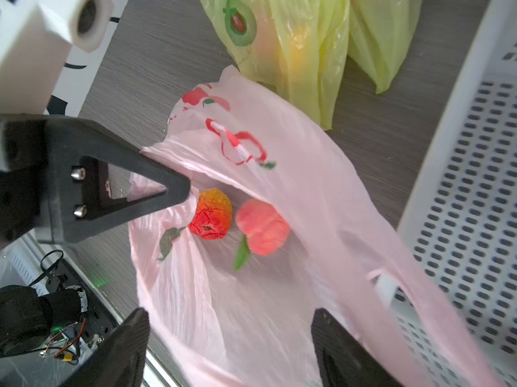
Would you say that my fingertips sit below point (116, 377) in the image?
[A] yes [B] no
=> B
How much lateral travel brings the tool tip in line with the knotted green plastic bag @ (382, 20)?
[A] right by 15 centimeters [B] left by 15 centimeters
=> A
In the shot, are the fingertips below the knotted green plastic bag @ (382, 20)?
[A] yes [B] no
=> A
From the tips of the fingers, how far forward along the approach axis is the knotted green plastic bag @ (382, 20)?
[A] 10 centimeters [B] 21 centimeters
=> B
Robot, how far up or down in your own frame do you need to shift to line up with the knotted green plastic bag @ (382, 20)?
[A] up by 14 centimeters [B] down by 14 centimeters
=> A
